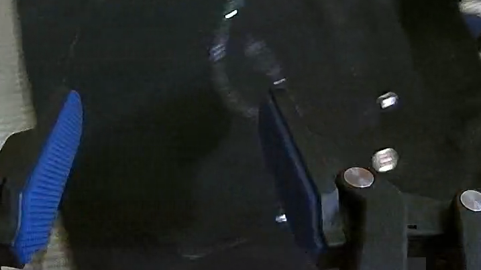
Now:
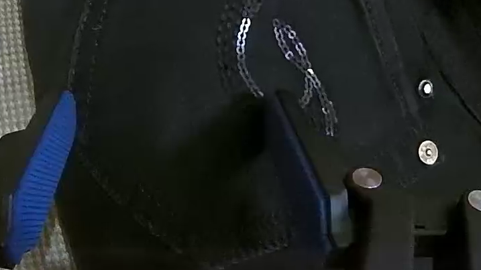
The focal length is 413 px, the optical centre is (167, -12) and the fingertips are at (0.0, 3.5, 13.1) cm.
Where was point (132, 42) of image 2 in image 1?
[118, 57]
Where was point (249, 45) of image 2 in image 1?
[227, 60]
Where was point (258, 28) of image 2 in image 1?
[235, 45]
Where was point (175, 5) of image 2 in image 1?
[156, 27]
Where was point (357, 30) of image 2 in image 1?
[323, 47]
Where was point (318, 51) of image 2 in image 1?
[288, 66]
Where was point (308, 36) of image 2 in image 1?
[279, 52]
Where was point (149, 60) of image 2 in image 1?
[132, 72]
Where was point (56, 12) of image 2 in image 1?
[51, 29]
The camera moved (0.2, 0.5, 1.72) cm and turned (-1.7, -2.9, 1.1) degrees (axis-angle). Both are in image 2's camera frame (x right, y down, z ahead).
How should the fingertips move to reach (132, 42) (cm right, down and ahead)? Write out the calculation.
Same point in image 1: (118, 57)
Lens distortion: small
Without the rotation = (118, 57) rotated by (1.7, 2.9, -1.1) degrees = (140, 45)
Disparity in x = 140 - 132 = 8 px, too small to triangulate
Estimated depth ≈ 12.9 cm
Right of the camera = (x - centre x) · depth / focal length = (132 - 167) · 12.9 / 413 = -1.1 cm
Down from the camera = (y - centre y) · depth / focal length = (42 - (-12)) · 12.9 / 413 = 1.7 cm
From the fingertips = (right, down, depth) - fingertips = (-1.1, 1.7, 12.9) - (0.0, 3.5, 13.1) = (-1.1, -1.8, -0.2) cm
Between the fingers? maybe
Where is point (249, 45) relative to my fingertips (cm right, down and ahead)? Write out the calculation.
Same point in image 1: (227, 60)
Lens distortion: small
Without the rotation = (227, 60) rotated by (1.7, 2.9, -1.1) degrees = (249, 47)
Disparity in y = 47 - 45 = 2 px, too small to triangulate
Estimated depth ≈ 13.1 cm
Right of the camera = (x - centre x) · depth / focal length = (249 - 167) · 13.1 / 413 = 2.6 cm
Down from the camera = (y - centre y) · depth / focal length = (45 - (-12)) · 13.1 / 413 = 1.8 cm
From the fingertips = (right, down, depth) - fingertips = (2.6, 1.8, 13.1) - (0.0, 3.5, 13.1) = (2.6, -1.7, 0.0) cm
Between the fingers? maybe
